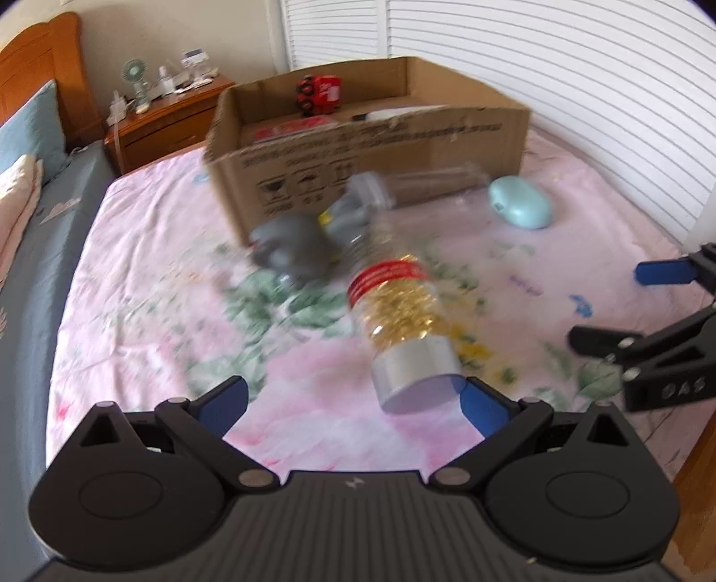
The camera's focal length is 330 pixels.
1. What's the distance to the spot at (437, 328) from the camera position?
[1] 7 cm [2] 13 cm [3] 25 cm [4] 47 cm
2
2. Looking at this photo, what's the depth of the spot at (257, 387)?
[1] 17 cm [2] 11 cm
1
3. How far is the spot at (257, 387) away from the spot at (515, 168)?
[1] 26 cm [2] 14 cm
1
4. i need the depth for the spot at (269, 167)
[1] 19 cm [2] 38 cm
1
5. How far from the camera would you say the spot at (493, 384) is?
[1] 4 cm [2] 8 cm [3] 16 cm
3
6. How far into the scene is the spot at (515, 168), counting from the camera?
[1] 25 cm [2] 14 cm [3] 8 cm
1
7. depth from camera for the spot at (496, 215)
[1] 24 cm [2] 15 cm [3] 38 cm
1
